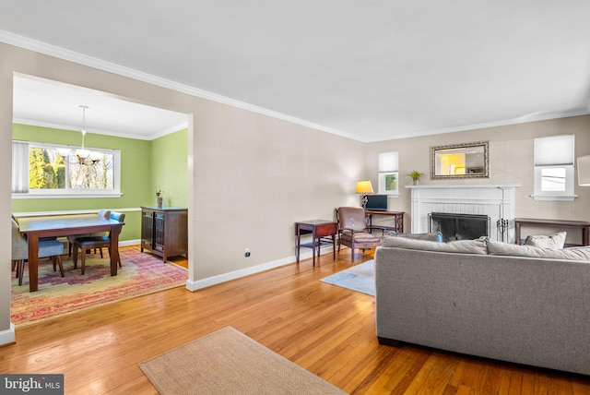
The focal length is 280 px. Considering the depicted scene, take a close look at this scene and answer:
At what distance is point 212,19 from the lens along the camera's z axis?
7.06ft

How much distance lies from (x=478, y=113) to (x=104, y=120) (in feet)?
22.1

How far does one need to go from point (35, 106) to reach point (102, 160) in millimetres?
1834

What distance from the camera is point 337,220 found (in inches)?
227

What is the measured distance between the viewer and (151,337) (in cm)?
240

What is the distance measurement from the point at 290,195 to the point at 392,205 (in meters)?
2.84

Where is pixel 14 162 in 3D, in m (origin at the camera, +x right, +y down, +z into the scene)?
(-5.17, -0.64, 5.10)

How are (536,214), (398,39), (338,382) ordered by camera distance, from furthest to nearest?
(536,214)
(398,39)
(338,382)

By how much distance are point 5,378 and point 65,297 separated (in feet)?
5.25

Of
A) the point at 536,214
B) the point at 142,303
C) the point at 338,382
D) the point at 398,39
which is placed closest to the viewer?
the point at 338,382

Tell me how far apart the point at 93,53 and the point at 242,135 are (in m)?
1.95

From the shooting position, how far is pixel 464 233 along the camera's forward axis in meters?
5.47

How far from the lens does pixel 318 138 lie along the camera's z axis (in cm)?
552

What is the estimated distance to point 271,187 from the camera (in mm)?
4586

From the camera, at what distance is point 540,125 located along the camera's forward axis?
4.84 metres

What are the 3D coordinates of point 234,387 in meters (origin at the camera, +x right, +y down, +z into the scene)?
(-0.38, 1.20, 1.76)

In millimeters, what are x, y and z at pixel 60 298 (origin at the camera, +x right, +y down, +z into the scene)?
(-2713, 1167, 3201)

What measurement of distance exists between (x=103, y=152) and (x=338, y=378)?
21.6 ft

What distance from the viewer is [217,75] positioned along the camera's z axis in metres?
3.15

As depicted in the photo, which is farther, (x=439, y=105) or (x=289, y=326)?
(x=439, y=105)

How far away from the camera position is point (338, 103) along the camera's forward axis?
13.8 ft

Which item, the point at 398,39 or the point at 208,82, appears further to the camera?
the point at 208,82

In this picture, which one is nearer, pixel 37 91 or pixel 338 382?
pixel 338 382
